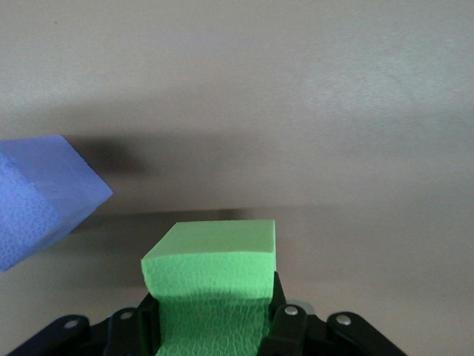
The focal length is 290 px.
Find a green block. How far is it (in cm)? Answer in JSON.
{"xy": [208, 272], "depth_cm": 12.2}
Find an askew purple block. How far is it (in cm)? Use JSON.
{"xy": [52, 190], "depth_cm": 17.3}
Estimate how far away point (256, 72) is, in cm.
20.0
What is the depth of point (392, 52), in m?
0.19
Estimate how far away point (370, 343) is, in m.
0.09
